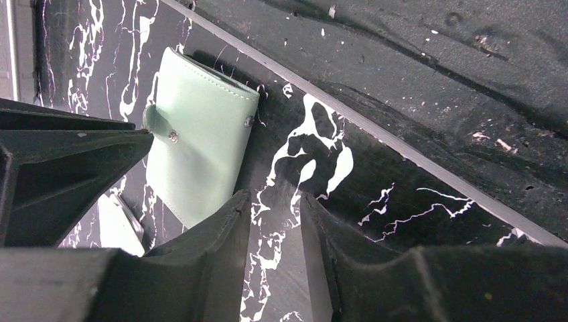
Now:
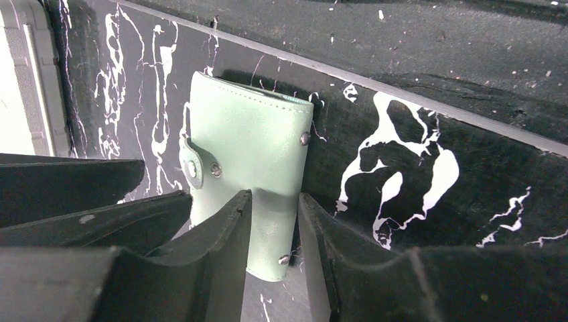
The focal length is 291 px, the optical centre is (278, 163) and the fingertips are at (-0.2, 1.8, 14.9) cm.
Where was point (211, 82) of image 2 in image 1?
[179, 60]
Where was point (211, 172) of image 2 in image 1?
[169, 138]
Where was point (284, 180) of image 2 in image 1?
[230, 155]
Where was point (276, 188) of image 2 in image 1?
[223, 161]
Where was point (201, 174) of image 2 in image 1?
[160, 138]
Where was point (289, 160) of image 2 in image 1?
[235, 138]
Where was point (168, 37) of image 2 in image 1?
[148, 9]
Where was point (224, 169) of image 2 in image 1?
[181, 136]
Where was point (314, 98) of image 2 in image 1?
[261, 90]
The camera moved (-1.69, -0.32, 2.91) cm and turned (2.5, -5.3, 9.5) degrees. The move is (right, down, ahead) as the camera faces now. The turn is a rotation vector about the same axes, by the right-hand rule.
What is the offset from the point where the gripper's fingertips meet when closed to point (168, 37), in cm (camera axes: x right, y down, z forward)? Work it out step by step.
Same point in image 1: (148, 9)
Lens distortion: small
Without the rotation = (148, 9) rotated by (-2.5, 5.3, -9.5) degrees = (160, 50)
Parallax in y = 50 - 37 = 13 px
Pixels from centre = 50 - 163 = -113 px
Depth = (focal length × move down - pixels from centre × move ahead) / parallax = (291 × (-0.32) - (-113) × 2.91) / 13 = (-93.12 - (-328.83)) / 13 = 235.71 / 13 = 18.1 cm
Right of the camera ≈ -7.0 cm
Down from the camera ≈ -8.0 cm
From the fingertips = (right, down, depth) - fingertips = (-7.0, -8.0, 18.1) - (-0.2, 1.8, 14.9) = (-6.8, -9.8, 3.2) cm
Between the fingers? no
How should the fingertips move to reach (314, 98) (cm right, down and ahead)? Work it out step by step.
Same point in image 1: (261, 90)
Lens distortion: small
Without the rotation = (261, 90) rotated by (-2.5, 5.3, -9.5) degrees = (277, 105)
Parallax in x = 277 - 314 = -37 px
Pixels from centre = 277 - 278 = -1 px
Depth = (focal length × move right - pixels from centre × move ahead) / parallax = (291 × (-1.69) - (-1) × 2.91) / (-37) = (-491.79 - (-2.91)) / (-37) = -488.88 / (-37) = 13.2 cm
Right of the camera = (x - centre x) × depth / focal length = (314 - 278) × 13.2 / 291 = 1.6 cm
Down from the camera = (y - centre y) × depth / focal length = (98 - 163) × 13.2 / 291 = -2.9 cm
From the fingertips = (right, down, depth) - fingertips = (1.6, -2.9, 13.2) - (-0.2, 1.8, 14.9) = (1.8, -4.7, -1.7) cm
Between the fingers? no
